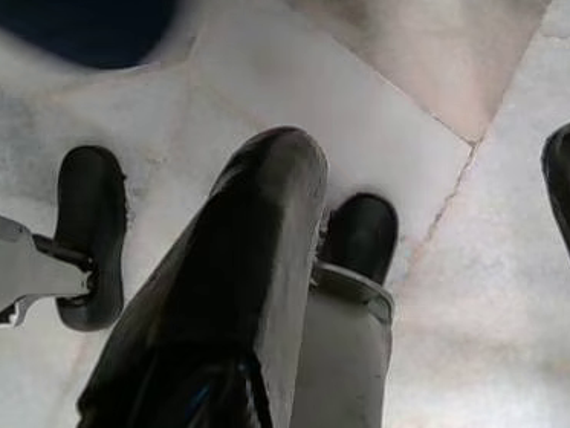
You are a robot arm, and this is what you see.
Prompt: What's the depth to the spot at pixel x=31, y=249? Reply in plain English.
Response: Around 50.1 cm.

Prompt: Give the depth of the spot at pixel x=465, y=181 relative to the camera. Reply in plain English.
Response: 60.1 cm, roughly.

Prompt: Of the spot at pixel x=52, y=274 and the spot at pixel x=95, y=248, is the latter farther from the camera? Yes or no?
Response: Yes

